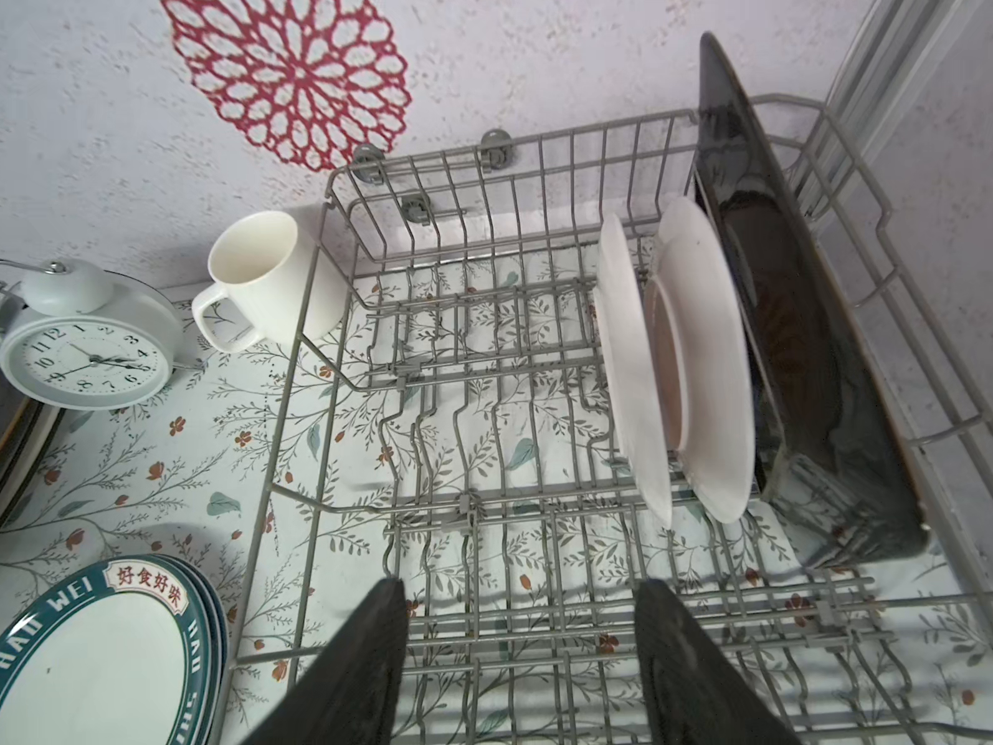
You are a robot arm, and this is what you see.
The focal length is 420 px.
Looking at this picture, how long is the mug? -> The real-world length of the mug comes to approximately 13.3 cm.
